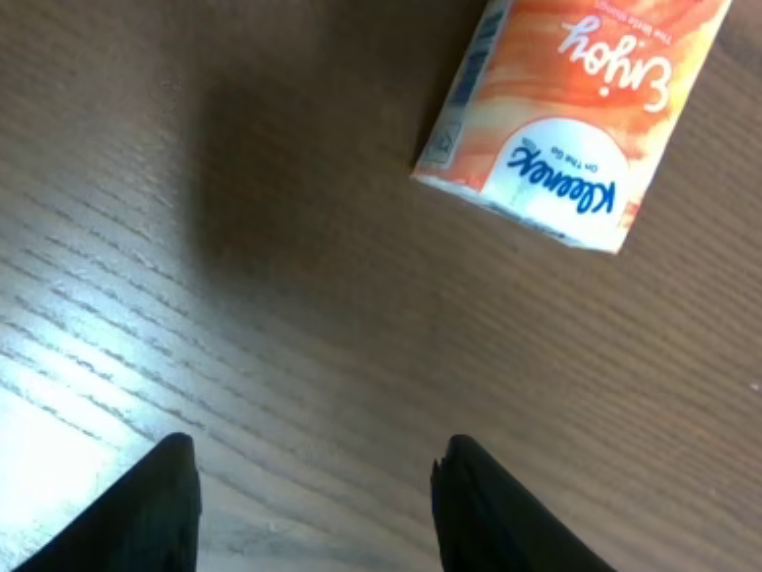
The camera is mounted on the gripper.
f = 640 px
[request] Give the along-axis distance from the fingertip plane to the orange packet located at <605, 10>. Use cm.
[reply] 9.0 centimeters.
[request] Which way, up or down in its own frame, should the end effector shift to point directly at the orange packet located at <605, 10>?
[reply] Up.
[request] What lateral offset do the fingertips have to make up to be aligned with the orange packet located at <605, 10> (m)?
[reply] Right 0.071 meters.
